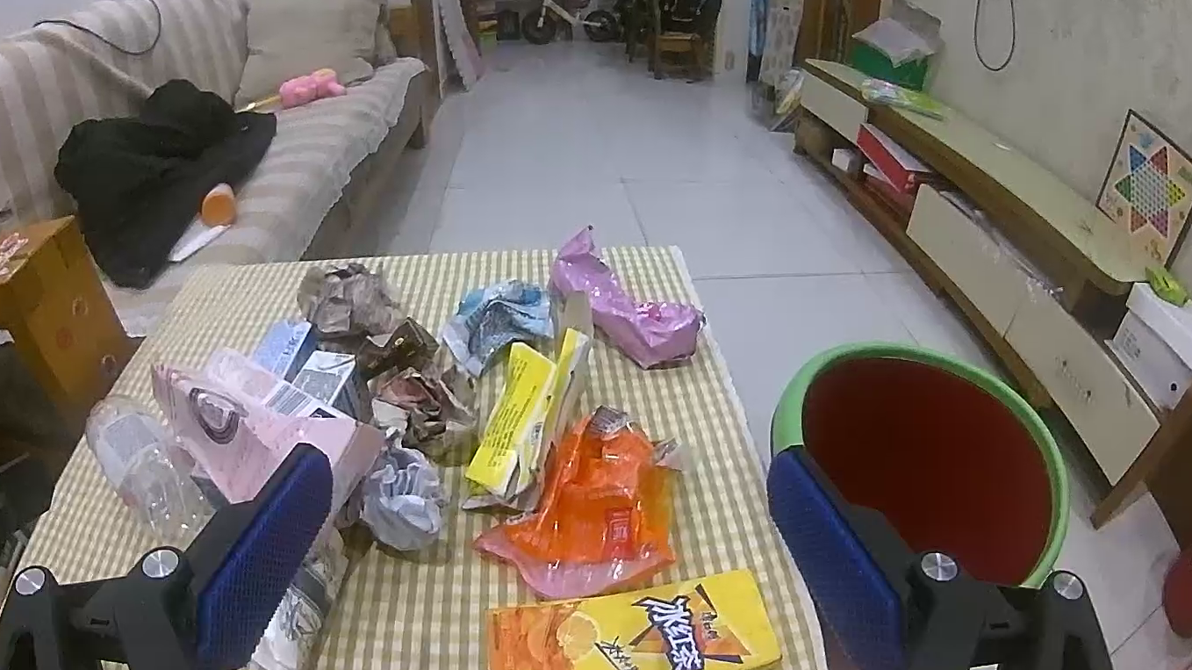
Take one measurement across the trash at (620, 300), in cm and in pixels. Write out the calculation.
Real size ~ 14.1 cm
Edge pixels: (558, 253), (692, 355)
Size in pixels = sqrt((692 - 558)**2 + (355 - 253)**2) = 168 px
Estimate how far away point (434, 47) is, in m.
2.38
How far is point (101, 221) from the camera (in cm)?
68.6
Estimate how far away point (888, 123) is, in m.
1.36
